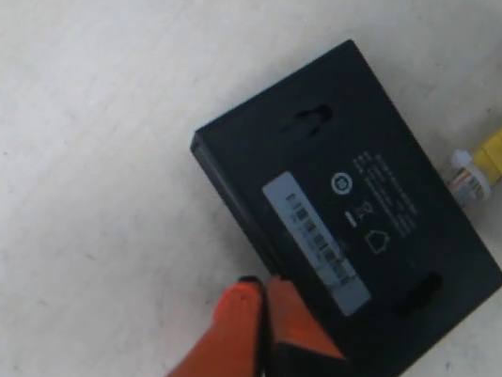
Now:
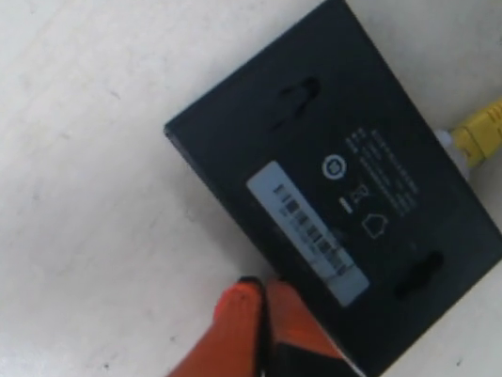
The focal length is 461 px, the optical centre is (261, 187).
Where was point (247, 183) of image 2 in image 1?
moved
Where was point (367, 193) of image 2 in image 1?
moved
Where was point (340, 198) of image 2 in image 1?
moved
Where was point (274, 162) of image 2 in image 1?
moved
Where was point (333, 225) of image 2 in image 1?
moved
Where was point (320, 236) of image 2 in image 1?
moved
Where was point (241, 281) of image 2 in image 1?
on the gripper
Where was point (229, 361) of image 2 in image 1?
on the gripper
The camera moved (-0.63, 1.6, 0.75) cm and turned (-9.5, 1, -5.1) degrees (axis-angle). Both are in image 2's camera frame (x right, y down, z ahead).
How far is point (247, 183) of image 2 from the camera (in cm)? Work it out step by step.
In image 1: it moved, so can't triangulate
Estimated depth ≈ 10.4 cm
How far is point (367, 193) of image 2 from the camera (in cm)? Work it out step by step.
In image 1: it moved, so can't triangulate
Estimated depth ≈ 10.9 cm
